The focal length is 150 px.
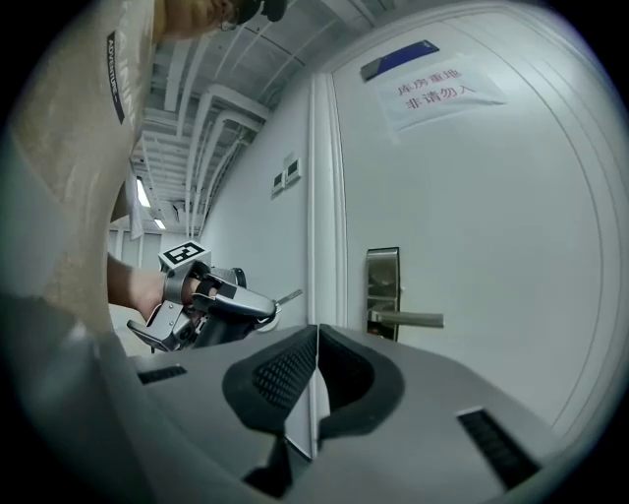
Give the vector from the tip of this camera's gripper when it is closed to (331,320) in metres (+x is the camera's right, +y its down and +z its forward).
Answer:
(0.043, 0.124, 0.265)

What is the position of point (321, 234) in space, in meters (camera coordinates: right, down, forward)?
(0.011, -0.050, 0.405)

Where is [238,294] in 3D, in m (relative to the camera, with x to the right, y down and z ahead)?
(-0.101, 0.053, 0.173)

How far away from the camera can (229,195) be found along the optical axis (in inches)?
53.51

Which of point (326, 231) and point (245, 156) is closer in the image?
point (326, 231)

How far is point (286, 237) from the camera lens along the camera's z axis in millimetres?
550

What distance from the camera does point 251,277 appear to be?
2.536 feet

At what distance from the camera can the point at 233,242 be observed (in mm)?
1080

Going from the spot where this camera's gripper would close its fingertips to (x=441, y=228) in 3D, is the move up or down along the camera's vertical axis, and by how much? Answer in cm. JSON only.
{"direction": "up", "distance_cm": 9.7}

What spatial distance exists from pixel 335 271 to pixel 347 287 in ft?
0.171

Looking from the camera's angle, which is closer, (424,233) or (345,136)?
(424,233)

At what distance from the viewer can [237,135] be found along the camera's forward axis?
1020 mm

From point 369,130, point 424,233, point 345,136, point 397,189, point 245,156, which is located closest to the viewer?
point 424,233

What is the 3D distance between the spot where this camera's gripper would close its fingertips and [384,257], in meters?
0.241

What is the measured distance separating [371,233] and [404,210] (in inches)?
3.49

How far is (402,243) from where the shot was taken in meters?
0.276

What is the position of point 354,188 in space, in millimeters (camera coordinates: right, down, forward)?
(94, -167, 363)

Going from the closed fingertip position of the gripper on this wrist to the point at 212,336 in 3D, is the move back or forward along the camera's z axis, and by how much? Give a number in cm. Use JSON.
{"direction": "forward", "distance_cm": 4.6}

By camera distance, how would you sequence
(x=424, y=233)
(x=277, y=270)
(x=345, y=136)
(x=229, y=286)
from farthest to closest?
1. (x=277, y=270)
2. (x=345, y=136)
3. (x=424, y=233)
4. (x=229, y=286)

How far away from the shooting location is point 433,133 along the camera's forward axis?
8.63 inches

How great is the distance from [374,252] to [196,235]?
538.9 centimetres

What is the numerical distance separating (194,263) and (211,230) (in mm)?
2498

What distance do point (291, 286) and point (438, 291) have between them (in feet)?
1.392

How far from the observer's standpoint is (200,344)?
138 mm

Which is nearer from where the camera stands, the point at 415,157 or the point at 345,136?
the point at 415,157

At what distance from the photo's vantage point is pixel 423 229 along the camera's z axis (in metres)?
0.249

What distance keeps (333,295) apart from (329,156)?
1.350ft
